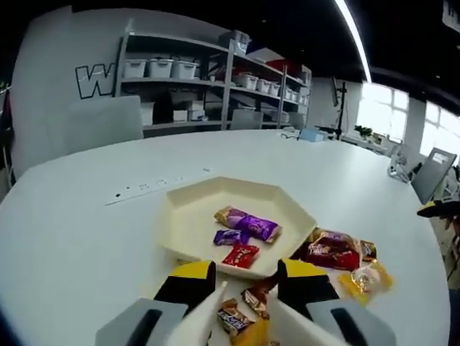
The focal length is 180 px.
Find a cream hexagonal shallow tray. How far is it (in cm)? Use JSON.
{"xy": [188, 226], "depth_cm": 22.4}
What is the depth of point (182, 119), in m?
2.195
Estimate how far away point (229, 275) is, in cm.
16.3
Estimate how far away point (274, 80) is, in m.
3.323
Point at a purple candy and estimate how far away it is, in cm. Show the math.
Location: (225, 237)
Edges: (214, 237), (249, 237)
Span in pixels = 249 - 214 = 35 px
True span ~ 4.3 cm
Distance = focal length * true span / span in pixels = 180 * 4.3 / 35 = 22.1 cm
